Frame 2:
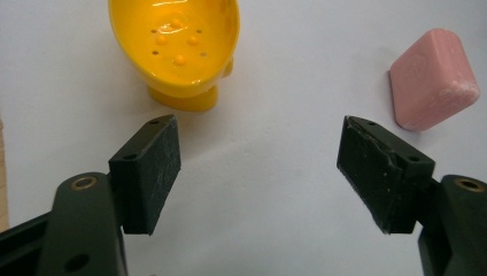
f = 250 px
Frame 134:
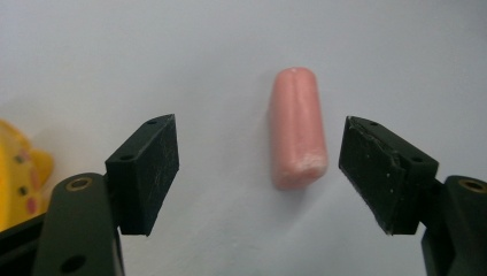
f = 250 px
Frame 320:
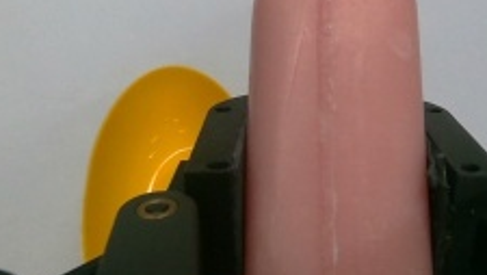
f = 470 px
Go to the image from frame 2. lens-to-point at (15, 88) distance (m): 0.159
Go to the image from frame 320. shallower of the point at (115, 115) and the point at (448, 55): point at (115, 115)
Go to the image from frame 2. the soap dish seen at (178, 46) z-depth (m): 0.174
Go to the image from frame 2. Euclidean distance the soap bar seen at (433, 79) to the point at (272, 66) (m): 0.124
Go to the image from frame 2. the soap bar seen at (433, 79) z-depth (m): 0.187
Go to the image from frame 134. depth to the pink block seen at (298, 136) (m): 0.154
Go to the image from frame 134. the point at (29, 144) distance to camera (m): 0.175
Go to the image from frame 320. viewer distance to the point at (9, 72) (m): 0.285
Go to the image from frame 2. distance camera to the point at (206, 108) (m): 0.179
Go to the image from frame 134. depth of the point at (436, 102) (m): 0.224
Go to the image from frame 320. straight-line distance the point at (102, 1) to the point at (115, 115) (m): 0.128
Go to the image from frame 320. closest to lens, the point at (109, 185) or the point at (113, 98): point at (109, 185)
